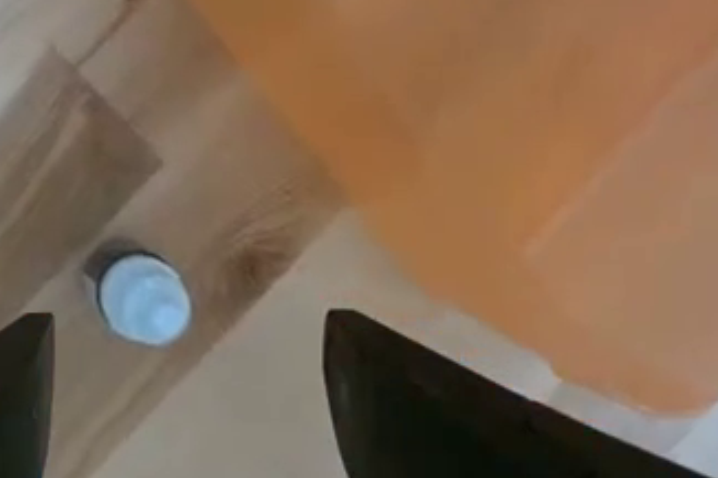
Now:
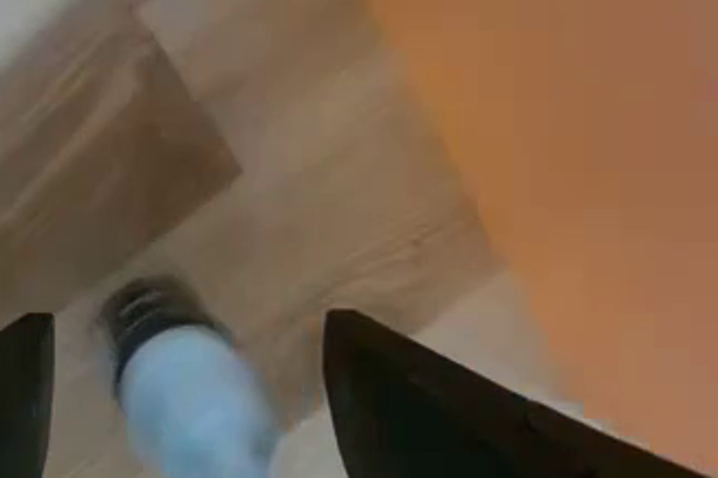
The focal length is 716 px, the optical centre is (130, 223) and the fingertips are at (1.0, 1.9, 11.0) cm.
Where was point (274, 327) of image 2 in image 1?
[202, 260]
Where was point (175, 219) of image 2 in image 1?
[124, 199]
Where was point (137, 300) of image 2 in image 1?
[109, 257]
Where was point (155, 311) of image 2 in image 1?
[121, 261]
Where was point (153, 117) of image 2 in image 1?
[98, 136]
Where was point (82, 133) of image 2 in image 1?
[53, 154]
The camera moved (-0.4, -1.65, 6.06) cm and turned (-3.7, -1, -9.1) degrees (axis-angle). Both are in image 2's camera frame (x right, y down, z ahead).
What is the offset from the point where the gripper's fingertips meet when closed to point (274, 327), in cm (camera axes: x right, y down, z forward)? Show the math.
Same point in image 1: (202, 260)
Lens distortion: small
Without the rotation = (202, 260) rotated by (3.7, 1, 9.1) degrees = (211, 226)
Disparity in y = 226 - 327 = -101 px
Pixels from centre = 226 - 223 = 3 px
Depth = (focal length * move down - pixels from centre * move ahead) / disparity = (716 * (-1.65) - 3 * 6.06) / (-101) = (-1181.4 - 18.18) / (-101) = -1199.58 / (-101) = 11.9 cm
Right of the camera = (x - centre x) * depth / focal length = (274 - 130) * 11.9 / 716 = 2.4 cm
Down from the camera = (y - centre y) * depth / focal length = (327 - 223) * 11.9 / 716 = 1.7 cm
Offset = (right, down, depth) - fingertips = (2.4, 1.7, 11.9) - (1.0, 1.9, 11.0) = (1.4, -0.2, 0.9) cm
Is that point where the fingertips would close? maybe
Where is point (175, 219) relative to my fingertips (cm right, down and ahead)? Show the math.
Same point in image 1: (124, 199)
Lens distortion: small
Without the rotation = (124, 199) rotated by (3.7, 1, 9.1) degrees = (144, 153)
Disparity in y = 153 - 219 = -66 px
Pixels from centre = 153 - 223 = -70 px
Depth = (focal length * move down - pixels from centre * move ahead) / disparity = (716 * (-1.65) - (-70) * 6.06) / (-66) = (-1181.4 - (-424.2)) / (-66) = -757.2 / (-66) = 11.5 cm
Right of the camera = (x - centre x) * depth / focal length = (175 - 130) * 11.5 / 716 = 0.7 cm
Down from the camera = (y - centre y) * depth / focal length = (219 - 223) * 11.5 / 716 = -0.1 cm
Offset = (right, down, depth) - fingertips = (0.7, -0.1, 11.5) - (1.0, 1.9, 11.0) = (-0.3, -2.0, 0.5) cm
Is that point where the fingertips would close? maybe
